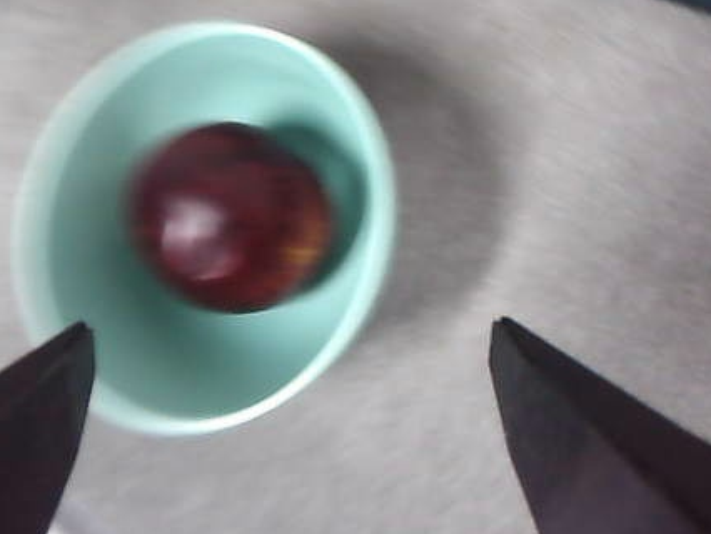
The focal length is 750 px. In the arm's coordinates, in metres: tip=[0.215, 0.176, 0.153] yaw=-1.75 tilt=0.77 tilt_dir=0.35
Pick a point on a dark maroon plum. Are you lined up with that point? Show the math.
Dark maroon plum: pixel (231, 217)
Going straight down, the gripper lands at: (470, 363)
Error right in the image ≈ -0.054 m
Error up in the image ≈ 0.040 m
Image right, in the arm's axes = (cos(yaw), sin(yaw)) = (cos(-1.75), sin(-1.75)) = (-0.178, -0.984)
Image up, in the arm's axes = (-sin(yaw), cos(yaw)) = (0.984, -0.178)
Move = error right · image right + error up · image up = -0.054 · (-0.178, -0.984) + 0.040 · (0.984, -0.178) = (0.049, 0.046) m
New position = tip + move = (0.215, 0.176) + (0.049, 0.046) = (0.264, 0.222) m
Length of the move = √(0.049² + 0.046²) = 0.067 m
Lined up (within 0.02 m)? 0.067 ≥ 0.02, so no
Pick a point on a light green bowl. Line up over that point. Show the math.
Light green bowl: pixel (182, 367)
Going straight down, the gripper lands at: (470, 363)
Error right in the image ≈ -0.083 m
Error up in the image ≈ -0.002 m
Image right, in the arm's axes = (cos(yaw), sin(yaw)) = (cos(-1.75), sin(-1.75)) = (-0.178, -0.984)
Image up, in the arm's axes = (-sin(yaw), cos(yaw)) = (0.984, -0.178)
Move = error right · image right + error up · image up = -0.083 · (-0.178, -0.984) + (-0.002) · (0.984, -0.178) = (0.013, 0.082) m
New position = tip + move = (0.215, 0.176) + (0.013, 0.082) = (0.228, 0.258) m
Length of the move = √(0.013² + 0.082²) = 0.083 m
Lined up already (within 0.02 m)? 0.083 ≥ 0.02, so no
